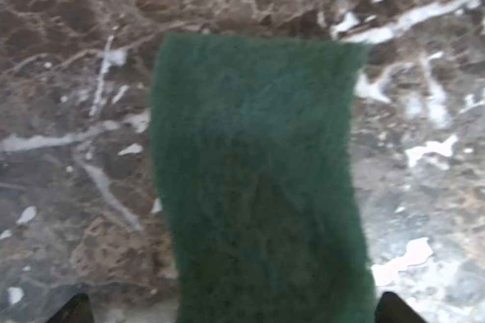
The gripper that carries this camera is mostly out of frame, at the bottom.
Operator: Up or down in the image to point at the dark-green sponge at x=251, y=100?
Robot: Up.
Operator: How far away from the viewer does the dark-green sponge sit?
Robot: 10.7cm.
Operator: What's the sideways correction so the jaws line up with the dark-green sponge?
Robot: Right: 0.8cm.
